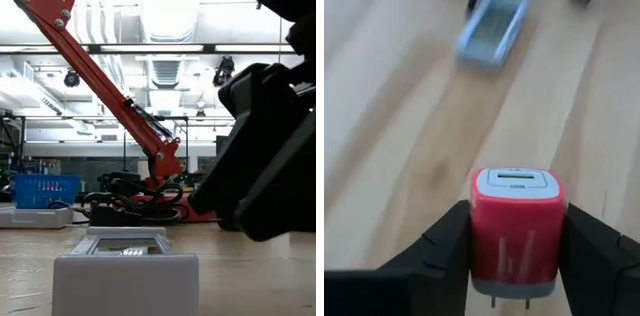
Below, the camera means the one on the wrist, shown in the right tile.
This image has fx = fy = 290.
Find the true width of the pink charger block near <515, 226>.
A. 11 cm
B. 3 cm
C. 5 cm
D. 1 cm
B.

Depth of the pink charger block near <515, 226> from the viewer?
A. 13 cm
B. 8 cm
B.

